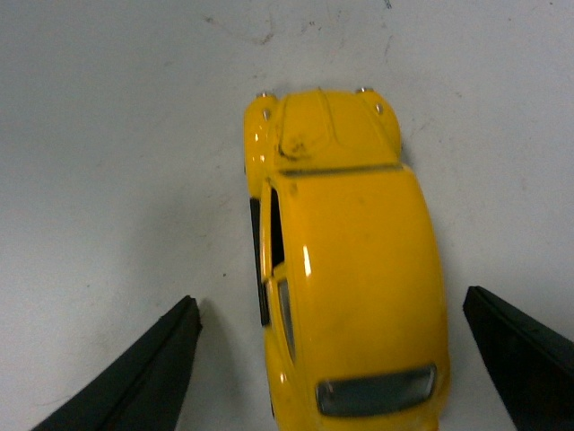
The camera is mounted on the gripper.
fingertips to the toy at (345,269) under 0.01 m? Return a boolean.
False
